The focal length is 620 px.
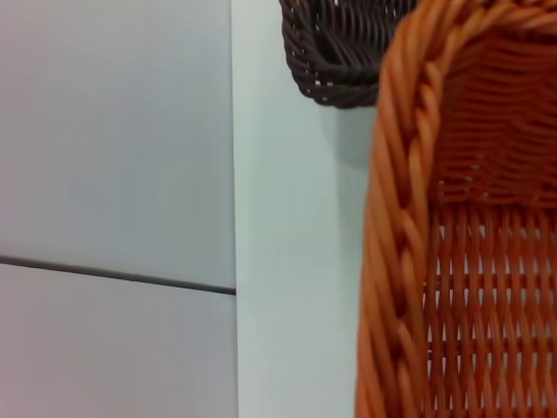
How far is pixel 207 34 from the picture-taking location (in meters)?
0.433

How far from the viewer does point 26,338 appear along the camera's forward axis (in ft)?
0.898

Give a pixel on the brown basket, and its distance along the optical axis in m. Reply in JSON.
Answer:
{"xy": [341, 38], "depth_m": 0.285}

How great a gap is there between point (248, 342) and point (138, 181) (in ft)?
0.408

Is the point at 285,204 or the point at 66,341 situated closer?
the point at 66,341

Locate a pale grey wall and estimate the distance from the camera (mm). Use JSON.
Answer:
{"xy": [82, 124], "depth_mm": 324}

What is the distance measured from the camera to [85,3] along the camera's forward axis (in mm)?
343

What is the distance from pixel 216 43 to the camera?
0.440m

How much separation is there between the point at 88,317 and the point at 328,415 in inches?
5.71

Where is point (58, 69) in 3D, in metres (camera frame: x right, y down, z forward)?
(-0.113, -0.072, 0.319)

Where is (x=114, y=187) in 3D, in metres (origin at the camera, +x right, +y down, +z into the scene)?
(-0.088, -0.012, 0.334)

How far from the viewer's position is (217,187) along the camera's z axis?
16.12 inches

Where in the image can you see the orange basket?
[468, 278]

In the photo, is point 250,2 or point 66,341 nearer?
point 66,341

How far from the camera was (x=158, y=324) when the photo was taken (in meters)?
0.342

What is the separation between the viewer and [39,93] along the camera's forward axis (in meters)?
0.306

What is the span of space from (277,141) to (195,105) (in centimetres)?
5.9

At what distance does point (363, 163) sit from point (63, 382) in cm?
20.2

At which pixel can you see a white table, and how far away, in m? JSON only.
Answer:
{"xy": [290, 278], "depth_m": 0.384}

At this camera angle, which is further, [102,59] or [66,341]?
[102,59]

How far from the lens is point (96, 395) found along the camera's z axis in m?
0.299
